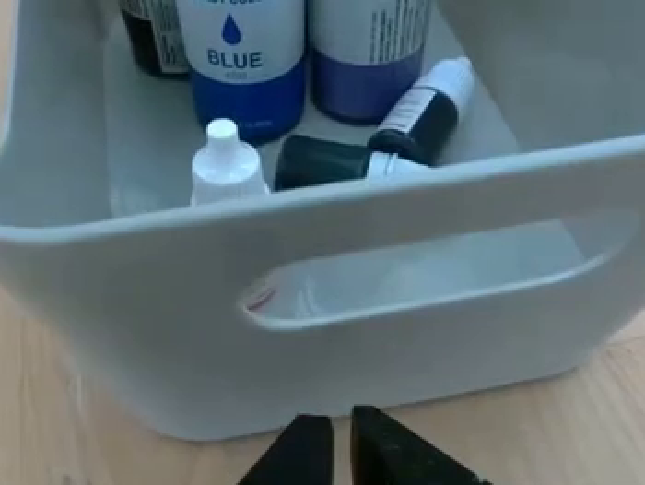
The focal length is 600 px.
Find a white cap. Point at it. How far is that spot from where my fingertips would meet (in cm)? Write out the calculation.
Where the fingertips would meet: at (341, 428), depth ≈ 10.9 cm
White cap: at (450, 80), depth ≈ 17.2 cm
Ahead = object depth - fingertip depth = 17.2 - 10.9 = 6.3 cm
Right of the fingertips ≈ 3.8 cm
Down from the fingertips ≈ -9.0 cm
Straight-line distance = sqrt(ahead^2 + right^2 + down^2) = sqrt(6.3^2 + 3.8^2 + (-9.0)^2) = 11.6 cm
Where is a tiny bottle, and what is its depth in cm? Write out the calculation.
Location: (413, 135)
Edges: (404, 95), (455, 125)
Size in pixels = sqrt((455 - 404)^2 + (125 - 95)^2) = 59 px
True size ≈ 1.7 cm
Depth = focal length * true size / size in pixels = 600 * 1.7 / 59 = 17.3 cm
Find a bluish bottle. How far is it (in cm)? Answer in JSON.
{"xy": [240, 24], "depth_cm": 15.1}
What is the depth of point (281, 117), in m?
0.178
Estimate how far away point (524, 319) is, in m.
0.108
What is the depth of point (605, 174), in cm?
7.2
